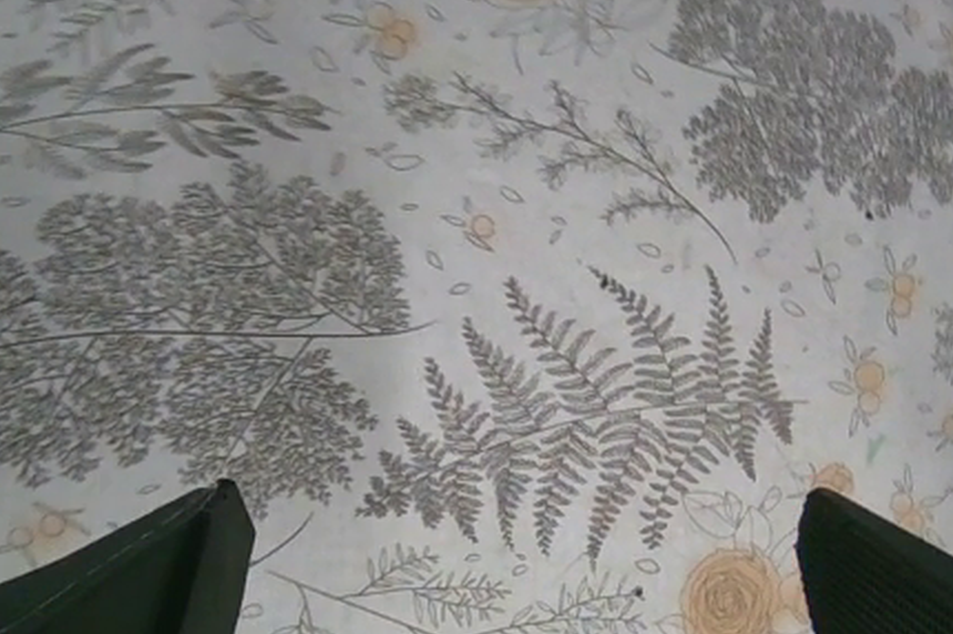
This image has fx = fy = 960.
**fingers to the floral cloth @ [468, 185] how far
[millimetres] A rough figure will do. Format: JSON**
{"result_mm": 177}

